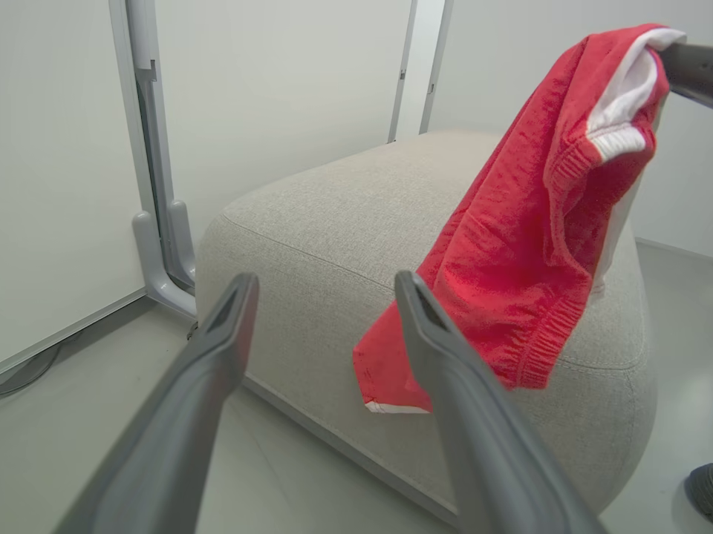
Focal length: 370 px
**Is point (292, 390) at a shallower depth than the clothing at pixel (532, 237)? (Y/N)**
N.

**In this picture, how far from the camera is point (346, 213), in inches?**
Approx. 18.1 in.

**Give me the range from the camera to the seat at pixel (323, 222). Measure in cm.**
Approx. 44.5 cm.

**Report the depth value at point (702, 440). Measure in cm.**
Approx. 65.0 cm.

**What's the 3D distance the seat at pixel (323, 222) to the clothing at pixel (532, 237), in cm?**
Approx. 27.3 cm.

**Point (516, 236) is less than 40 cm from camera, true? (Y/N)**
Y.

